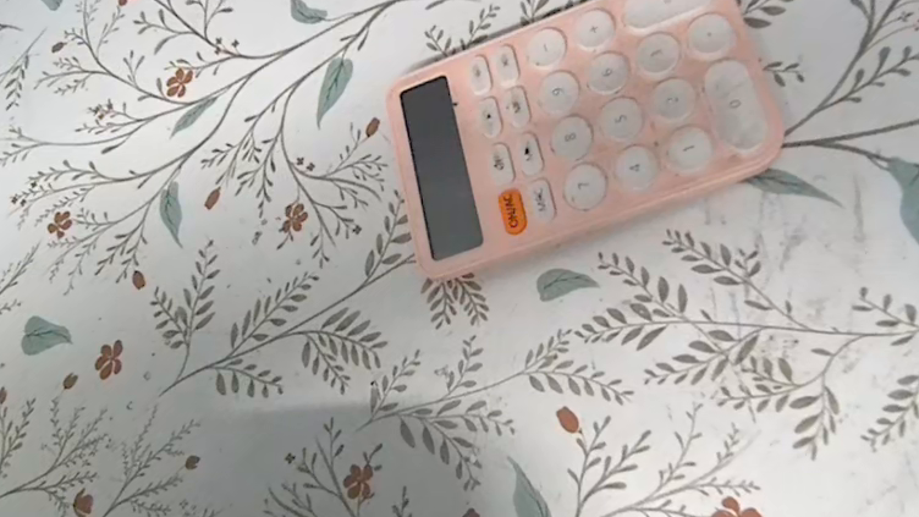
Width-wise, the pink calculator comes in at 8.7 centimetres.
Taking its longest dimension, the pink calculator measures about 14.2 centimetres.
